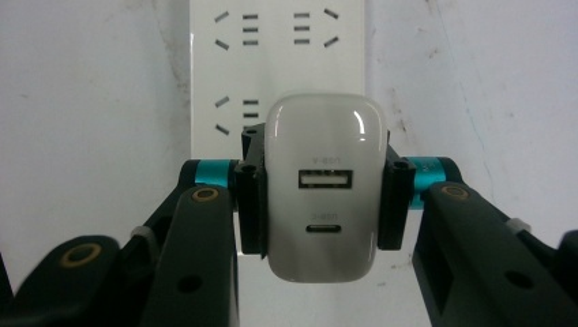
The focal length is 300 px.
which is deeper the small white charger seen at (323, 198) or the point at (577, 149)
the point at (577, 149)
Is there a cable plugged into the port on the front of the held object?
No, nothing is plugged into the front of the held object.
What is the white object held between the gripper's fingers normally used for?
Charging electronic devices.
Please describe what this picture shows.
A black gripper with teal accents holds a white USB charger above a white power strip lying on a pale, scuffed surface.
